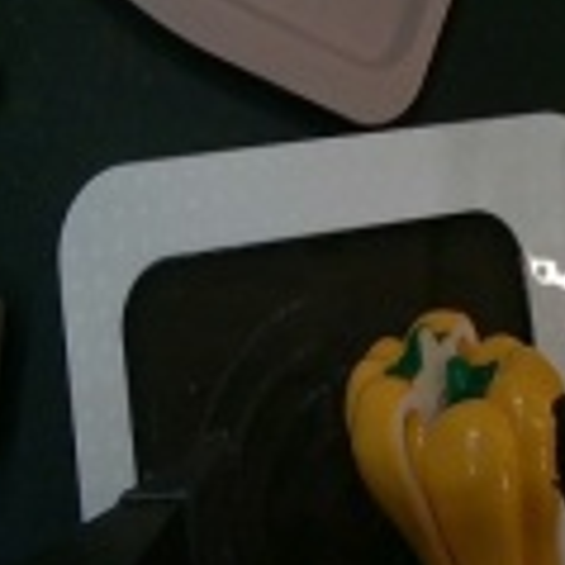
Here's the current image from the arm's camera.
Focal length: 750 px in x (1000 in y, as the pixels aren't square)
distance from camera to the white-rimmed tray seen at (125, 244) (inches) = 7.9
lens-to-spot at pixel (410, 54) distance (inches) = 9.0
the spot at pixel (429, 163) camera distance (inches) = 8.2
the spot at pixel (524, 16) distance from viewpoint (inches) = 9.4
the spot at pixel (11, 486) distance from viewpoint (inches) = 8.6
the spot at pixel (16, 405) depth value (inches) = 8.7
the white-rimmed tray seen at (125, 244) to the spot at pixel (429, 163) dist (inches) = 3.3
